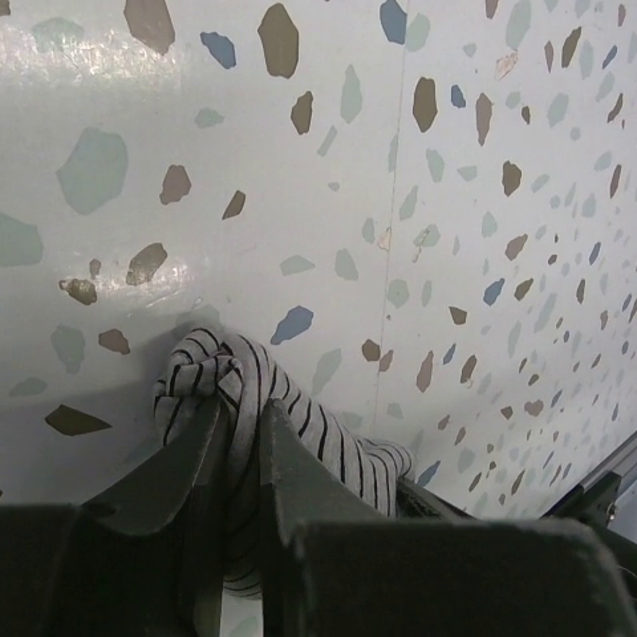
The distance from the camera to the fabric @ (215, 361) is 14.5 centimetres.
The left-right offset of the fabric @ (215, 361) with respect to the end effector is 0.8 centimetres left.
